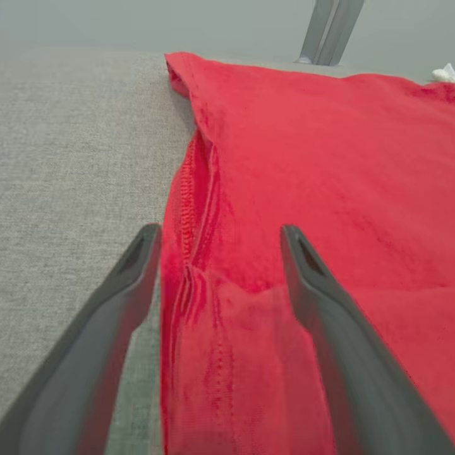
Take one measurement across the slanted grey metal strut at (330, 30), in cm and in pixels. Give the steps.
True span ≈ 7.7 cm
Edges: (309, 24), (350, 36)
Apparent span = √((350 − 309)² + (36 − 24)²) = 43 px
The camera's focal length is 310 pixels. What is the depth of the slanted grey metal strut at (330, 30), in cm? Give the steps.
Distance = focal length × true span / apparent span = 310 × 7.7 / 43 = 55.5 cm
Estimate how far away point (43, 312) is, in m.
0.120
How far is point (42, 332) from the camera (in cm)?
11.5
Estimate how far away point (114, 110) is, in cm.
20.2
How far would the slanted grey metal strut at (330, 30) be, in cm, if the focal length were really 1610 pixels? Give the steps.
Distance = focal length × true span / apparent span = 1610 × 7.7 / 43 = 288.3 cm
